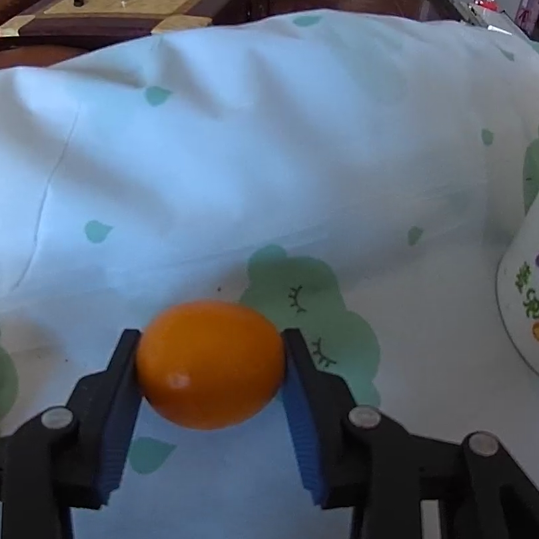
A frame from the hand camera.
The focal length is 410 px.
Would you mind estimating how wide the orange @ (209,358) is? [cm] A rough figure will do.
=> About 4 centimeters.
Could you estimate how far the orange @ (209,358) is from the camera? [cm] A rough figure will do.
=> About 9 centimeters.
